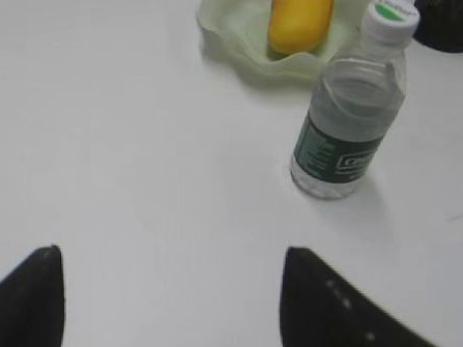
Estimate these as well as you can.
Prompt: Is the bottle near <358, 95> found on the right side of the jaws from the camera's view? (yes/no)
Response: yes

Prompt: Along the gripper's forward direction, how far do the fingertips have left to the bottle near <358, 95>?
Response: 0.230 metres

